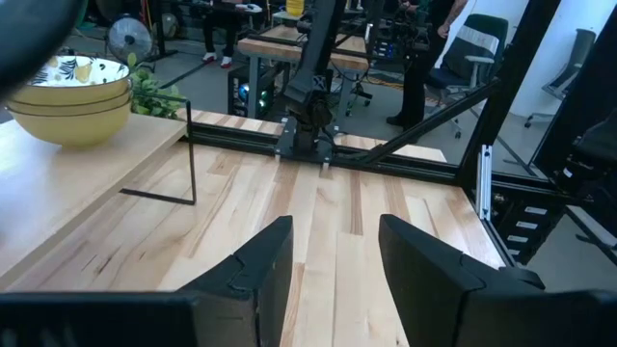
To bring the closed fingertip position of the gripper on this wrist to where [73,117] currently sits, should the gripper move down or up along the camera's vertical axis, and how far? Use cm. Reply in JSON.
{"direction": "up", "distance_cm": 7.8}

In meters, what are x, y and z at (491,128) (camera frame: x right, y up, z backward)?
(0.376, 0.100, -0.645)

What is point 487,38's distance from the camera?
336.6 cm

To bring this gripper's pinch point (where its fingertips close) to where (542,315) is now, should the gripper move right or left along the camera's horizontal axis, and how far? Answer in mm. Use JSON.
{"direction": "right", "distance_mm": 21}

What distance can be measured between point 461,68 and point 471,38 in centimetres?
41.3

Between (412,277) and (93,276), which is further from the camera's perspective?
(93,276)

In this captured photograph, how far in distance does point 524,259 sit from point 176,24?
498.7 cm

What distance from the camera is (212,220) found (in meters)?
0.513

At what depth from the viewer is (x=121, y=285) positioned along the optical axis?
388mm

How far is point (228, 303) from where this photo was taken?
4.5cm

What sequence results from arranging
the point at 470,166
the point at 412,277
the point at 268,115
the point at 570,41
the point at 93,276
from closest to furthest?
1. the point at 412,277
2. the point at 93,276
3. the point at 470,166
4. the point at 268,115
5. the point at 570,41

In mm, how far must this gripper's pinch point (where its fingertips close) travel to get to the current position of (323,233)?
420

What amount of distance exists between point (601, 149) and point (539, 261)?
5.056 ft

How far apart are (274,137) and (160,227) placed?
1.179 ft

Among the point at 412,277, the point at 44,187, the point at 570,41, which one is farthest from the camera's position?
the point at 570,41

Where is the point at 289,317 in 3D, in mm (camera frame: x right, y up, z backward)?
(-25, -173, -381)

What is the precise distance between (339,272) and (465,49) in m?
3.773

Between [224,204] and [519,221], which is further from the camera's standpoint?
[519,221]

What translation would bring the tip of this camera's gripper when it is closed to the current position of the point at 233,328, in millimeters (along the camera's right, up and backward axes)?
(-22, -4, 62)

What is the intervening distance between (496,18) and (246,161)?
3776mm

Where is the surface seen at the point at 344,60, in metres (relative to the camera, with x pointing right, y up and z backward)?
(0.196, 0.666, -1.784)

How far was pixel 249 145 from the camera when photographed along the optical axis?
0.727 m

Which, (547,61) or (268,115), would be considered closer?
(268,115)

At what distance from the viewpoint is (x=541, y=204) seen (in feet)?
2.320

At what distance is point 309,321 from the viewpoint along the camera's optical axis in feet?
1.250

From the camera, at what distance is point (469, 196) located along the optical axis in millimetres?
689

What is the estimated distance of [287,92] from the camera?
2.117 ft
